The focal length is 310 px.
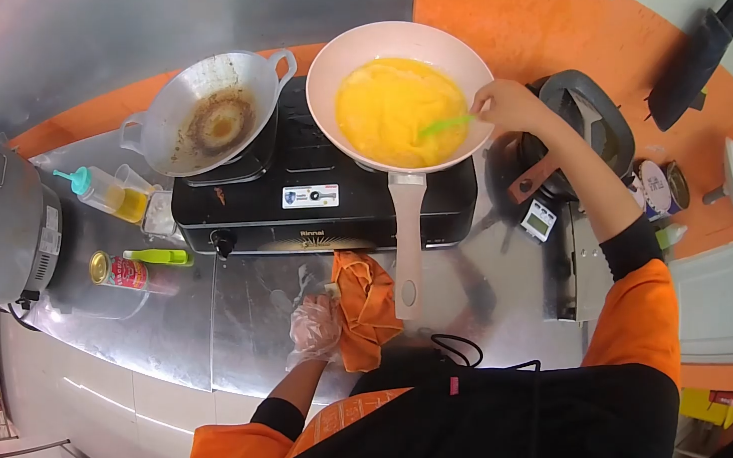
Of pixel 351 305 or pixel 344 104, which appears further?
pixel 351 305

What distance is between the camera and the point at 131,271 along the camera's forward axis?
1.776ft

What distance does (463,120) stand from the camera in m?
0.492

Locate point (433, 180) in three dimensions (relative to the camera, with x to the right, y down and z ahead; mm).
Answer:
(121, -85, 544)

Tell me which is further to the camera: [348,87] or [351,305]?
[351,305]

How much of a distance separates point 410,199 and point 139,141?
1.614 feet

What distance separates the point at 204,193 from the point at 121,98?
28.19 inches

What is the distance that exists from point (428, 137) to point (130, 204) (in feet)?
2.384

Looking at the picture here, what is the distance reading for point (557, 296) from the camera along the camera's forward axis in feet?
1.922

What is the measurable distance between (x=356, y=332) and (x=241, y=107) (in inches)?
19.47

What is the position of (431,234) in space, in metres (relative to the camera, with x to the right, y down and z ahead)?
(0.118, 0.011, 0.551)

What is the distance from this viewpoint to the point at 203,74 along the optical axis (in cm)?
51.3

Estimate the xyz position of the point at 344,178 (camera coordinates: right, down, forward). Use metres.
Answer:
(-0.037, -0.088, 0.531)

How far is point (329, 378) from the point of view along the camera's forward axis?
21.60 inches

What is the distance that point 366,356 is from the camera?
55.0 centimetres

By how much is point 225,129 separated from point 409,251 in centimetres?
42.7

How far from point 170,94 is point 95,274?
1.395ft

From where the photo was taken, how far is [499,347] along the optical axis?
55.3 cm

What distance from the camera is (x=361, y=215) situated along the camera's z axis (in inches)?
20.92

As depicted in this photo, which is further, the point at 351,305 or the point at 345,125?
the point at 351,305

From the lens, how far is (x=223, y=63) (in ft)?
1.675
